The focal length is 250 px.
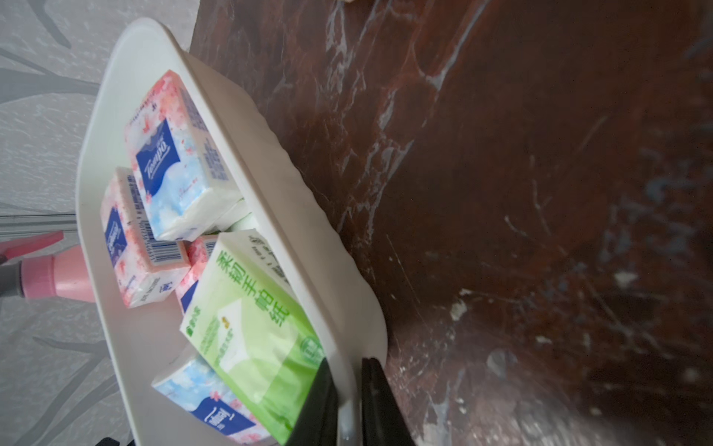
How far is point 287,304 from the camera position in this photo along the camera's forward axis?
0.319ft

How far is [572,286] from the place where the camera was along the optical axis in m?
0.08

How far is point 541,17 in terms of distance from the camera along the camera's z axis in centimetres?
8.2

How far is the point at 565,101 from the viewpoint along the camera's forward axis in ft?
0.26

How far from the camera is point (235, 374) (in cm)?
10.6

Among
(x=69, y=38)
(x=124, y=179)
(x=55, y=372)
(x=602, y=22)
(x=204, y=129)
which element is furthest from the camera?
(x=55, y=372)

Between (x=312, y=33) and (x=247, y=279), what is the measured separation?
0.493 ft

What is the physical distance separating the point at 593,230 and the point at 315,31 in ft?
0.57

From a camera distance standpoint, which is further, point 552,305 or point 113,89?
point 113,89

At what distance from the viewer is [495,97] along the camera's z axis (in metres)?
0.09

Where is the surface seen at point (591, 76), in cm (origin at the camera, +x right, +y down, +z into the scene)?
(7.3, -4.1, 7.5)

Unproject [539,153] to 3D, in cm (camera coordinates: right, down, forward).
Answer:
(6.5, -2.2, 8.5)

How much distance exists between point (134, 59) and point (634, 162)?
243 mm

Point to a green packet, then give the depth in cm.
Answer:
[247, 316], 10.5 cm

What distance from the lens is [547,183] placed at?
0.275 ft

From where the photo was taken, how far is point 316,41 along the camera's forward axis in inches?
6.35

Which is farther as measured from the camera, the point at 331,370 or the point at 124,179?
the point at 124,179

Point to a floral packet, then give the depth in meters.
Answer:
(173, 154), 0.127 meters

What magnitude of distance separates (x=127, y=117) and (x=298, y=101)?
0.12m
